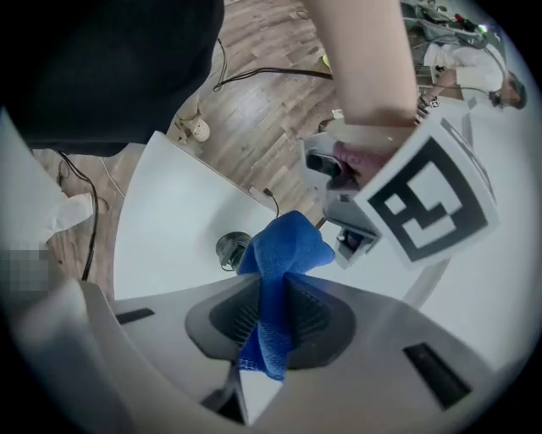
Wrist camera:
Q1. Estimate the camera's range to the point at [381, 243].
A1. 1.112 metres or so.

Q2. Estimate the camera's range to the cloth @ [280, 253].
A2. 0.098 metres or so.

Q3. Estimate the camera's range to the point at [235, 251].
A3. 0.290 metres or so.

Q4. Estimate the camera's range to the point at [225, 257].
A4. 0.289 metres or so.

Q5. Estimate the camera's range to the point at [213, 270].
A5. 0.357 metres or so.

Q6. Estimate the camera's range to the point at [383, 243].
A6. 1.103 metres or so.

